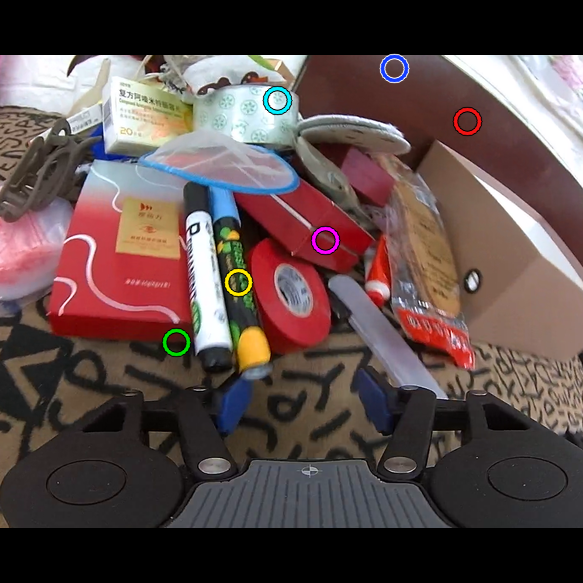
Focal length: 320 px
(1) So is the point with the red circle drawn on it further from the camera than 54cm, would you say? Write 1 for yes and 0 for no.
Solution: 0
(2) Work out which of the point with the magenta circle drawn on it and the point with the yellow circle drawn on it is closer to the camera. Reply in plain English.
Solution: The nearer one is the point with the yellow circle drawn on it.
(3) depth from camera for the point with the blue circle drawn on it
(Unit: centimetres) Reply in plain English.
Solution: Somewhere near 32.5cm.
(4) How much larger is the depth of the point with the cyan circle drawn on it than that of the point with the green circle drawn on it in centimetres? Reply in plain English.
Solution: The gap is 3.7cm.
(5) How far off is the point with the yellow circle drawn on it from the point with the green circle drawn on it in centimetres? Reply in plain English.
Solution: 5.3cm or so.
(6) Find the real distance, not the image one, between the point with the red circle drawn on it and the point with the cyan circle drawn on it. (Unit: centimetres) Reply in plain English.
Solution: ~33.4cm
